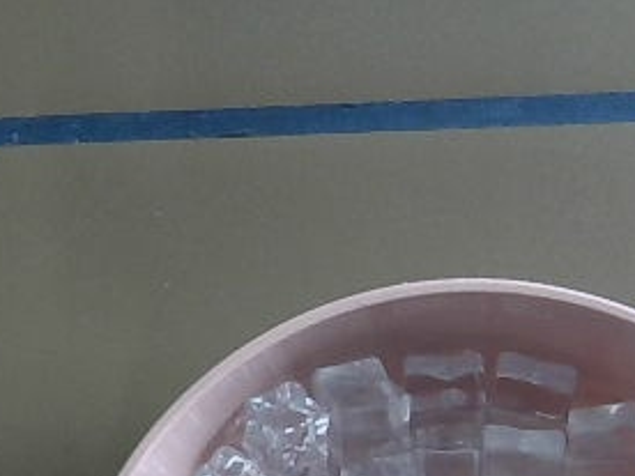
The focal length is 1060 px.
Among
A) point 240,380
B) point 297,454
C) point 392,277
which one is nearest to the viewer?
point 240,380

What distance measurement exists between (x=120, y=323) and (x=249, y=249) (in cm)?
5.1

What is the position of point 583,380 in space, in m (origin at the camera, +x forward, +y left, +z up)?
(0.305, -0.076, -0.041)

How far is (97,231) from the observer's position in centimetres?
36.6

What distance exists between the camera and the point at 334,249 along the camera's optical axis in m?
0.360

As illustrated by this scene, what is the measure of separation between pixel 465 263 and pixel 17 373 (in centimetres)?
15.8

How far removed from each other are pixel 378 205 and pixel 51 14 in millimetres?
133

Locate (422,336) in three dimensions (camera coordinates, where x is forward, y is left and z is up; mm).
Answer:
(296, -29, -28)

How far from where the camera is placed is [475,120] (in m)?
0.362

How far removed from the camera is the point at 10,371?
1.186 ft

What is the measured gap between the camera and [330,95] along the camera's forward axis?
14.42 inches

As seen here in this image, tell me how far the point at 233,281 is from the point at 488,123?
0.329 ft

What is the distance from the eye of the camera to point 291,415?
0.971 ft

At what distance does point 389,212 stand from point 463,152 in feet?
0.103

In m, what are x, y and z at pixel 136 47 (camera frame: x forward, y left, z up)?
(0.373, 0.063, 0.066)

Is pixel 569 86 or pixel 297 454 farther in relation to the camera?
pixel 569 86

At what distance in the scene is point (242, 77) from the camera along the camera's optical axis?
36.9 cm

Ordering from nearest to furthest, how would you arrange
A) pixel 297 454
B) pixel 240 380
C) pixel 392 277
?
pixel 240 380 → pixel 297 454 → pixel 392 277

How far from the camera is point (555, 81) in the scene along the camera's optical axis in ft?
1.188

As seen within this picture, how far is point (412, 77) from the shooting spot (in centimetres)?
36.5

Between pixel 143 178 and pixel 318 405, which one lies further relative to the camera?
pixel 143 178

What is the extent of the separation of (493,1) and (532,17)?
0.55 inches

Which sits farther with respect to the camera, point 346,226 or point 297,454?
point 346,226
